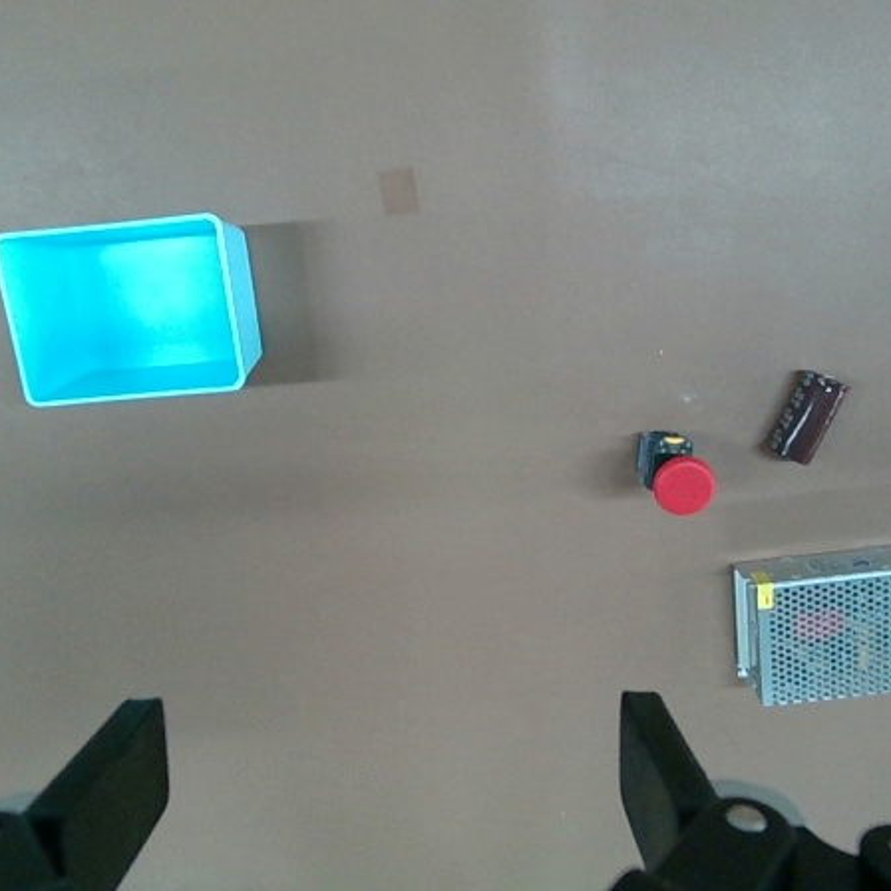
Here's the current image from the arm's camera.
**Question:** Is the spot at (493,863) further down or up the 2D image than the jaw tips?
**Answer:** In the 2D image, the spot at (493,863) appears further down.

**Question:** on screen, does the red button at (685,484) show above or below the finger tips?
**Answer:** In the image, the red button at (685,484) is above the finger tips.

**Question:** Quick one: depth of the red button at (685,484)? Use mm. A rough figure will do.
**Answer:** 487 millimetres or so.

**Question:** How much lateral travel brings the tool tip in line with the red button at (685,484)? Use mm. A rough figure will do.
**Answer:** About 161 millimetres right.

